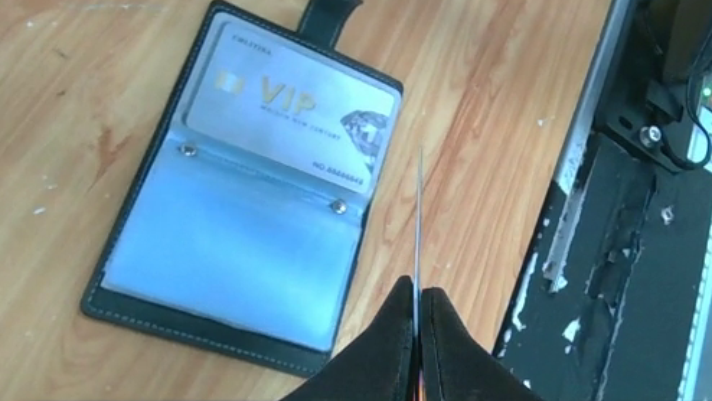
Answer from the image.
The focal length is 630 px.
Query: hmm, the silver VIP credit card or the card holder, which one is actually larger
Use a full sentence.
Result: Of the silver VIP credit card and the card holder, the one you would call bigger is the card holder.
Query: Quick check: width of the card holder? Use a full sentence.
Result: A grasp on the card holder requires a jaw opening of about 4.0 inches.
